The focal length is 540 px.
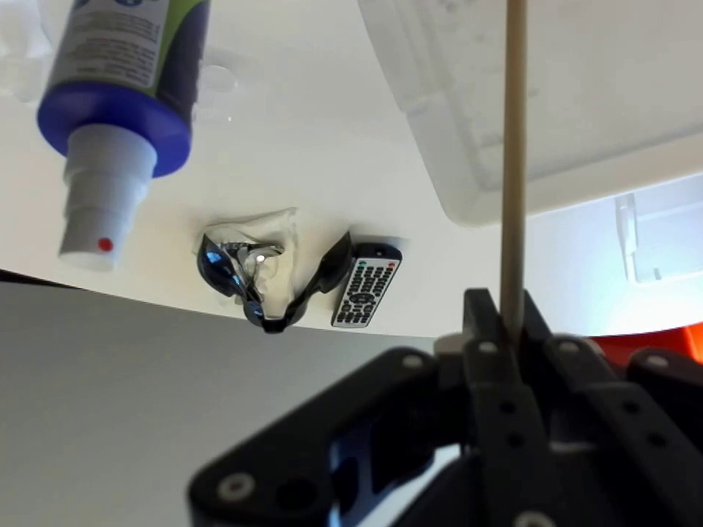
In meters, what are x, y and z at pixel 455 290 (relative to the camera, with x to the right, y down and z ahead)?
(0.135, 0.035, 0.689)

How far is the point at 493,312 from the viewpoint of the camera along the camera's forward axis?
0.147 meters

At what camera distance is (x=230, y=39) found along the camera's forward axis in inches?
13.23

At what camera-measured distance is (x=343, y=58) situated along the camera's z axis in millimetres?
350

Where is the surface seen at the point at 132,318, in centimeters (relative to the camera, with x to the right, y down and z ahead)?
(-73.3, 18.5, 188.5)

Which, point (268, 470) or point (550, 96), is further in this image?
point (550, 96)

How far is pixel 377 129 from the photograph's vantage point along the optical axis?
41.0cm

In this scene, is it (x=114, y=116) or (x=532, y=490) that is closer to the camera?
(x=532, y=490)

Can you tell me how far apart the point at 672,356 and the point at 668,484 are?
51mm

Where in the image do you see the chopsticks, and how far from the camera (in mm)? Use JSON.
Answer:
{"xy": [515, 161], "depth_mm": 143}

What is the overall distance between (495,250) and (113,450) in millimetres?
1478

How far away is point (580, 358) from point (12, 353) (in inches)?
77.49

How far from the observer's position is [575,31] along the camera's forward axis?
0.748ft

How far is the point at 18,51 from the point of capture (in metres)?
0.340

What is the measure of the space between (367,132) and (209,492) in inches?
14.02

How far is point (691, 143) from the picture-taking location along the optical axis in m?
0.229

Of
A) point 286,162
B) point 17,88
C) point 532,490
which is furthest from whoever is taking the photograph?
point 286,162

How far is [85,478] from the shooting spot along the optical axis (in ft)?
5.272
